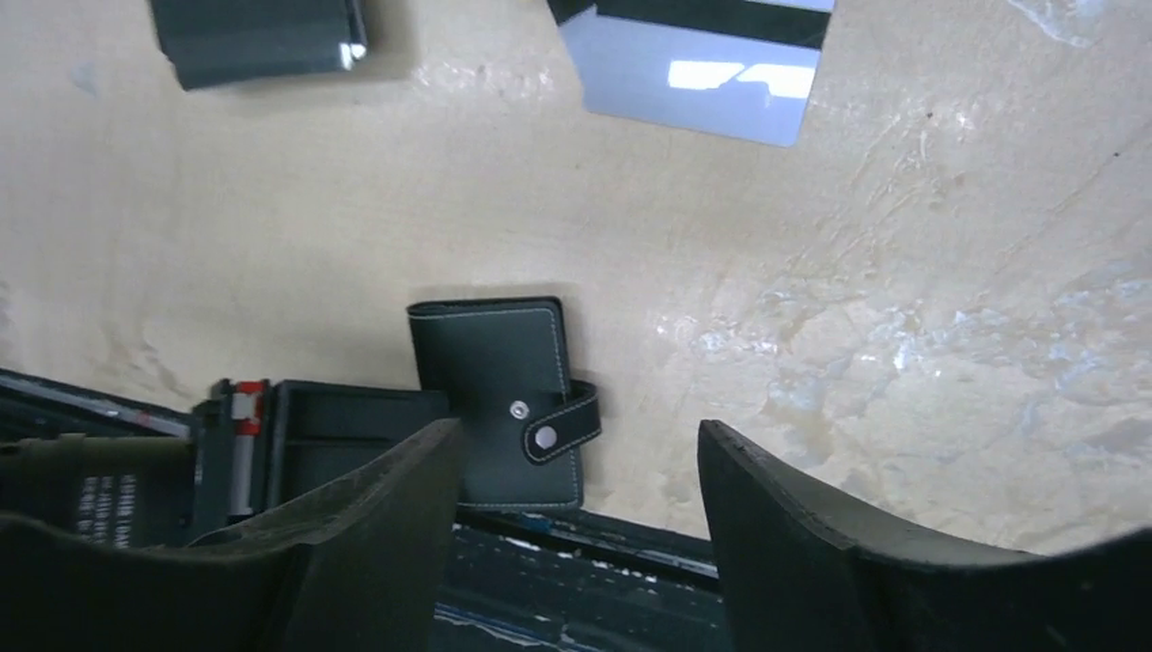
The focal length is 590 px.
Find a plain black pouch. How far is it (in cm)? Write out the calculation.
Pixel: (489, 345)
Edges: (492, 299), (530, 509)
Apparent span = √((530 − 492)² + (509 − 299)²) = 213 px
Real span ≈ 10.6 cm
Distance = focal length × real span / apparent span = 590 × 10.6 / 213 = 29.4 cm
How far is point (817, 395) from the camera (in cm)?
25.9
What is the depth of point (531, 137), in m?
0.248
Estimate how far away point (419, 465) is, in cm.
10.5
